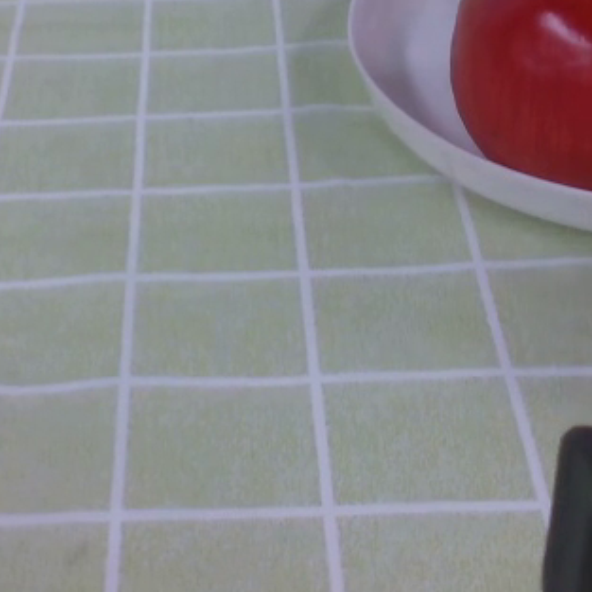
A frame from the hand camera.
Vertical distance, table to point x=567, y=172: 1 inch
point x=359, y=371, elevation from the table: 0 inches
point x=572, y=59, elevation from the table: 2 inches
